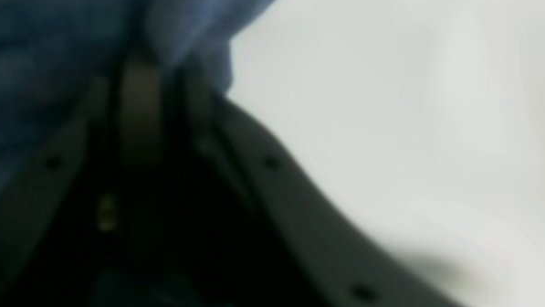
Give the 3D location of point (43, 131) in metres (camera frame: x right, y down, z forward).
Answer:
(-0.060, -0.006, 0.123)

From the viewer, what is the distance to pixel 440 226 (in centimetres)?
15.0

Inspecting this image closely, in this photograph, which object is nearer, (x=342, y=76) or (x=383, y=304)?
(x=383, y=304)

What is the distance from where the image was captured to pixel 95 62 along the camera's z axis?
4.77 inches

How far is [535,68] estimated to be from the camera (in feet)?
0.491

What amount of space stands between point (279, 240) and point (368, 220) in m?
0.084

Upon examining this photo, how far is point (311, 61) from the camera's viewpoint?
0.490 feet

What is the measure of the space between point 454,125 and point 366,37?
0.034 metres

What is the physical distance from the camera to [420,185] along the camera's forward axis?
0.492ft

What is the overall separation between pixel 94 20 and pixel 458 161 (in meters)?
0.104

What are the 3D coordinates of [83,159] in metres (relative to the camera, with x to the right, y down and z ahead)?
(-0.032, 0.001, 0.082)

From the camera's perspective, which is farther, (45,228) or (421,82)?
(421,82)

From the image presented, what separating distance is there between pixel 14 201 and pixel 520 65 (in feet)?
0.441

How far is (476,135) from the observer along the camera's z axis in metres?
0.150

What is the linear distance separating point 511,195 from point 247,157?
0.305 ft

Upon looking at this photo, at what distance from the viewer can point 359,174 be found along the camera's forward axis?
5.90 inches

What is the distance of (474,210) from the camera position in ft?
0.492

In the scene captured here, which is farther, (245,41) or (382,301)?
(245,41)

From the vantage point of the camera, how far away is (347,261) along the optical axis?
6.7 cm

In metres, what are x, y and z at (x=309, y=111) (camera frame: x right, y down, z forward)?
(0.010, -0.012, 0.150)

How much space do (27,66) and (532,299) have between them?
5.70 inches
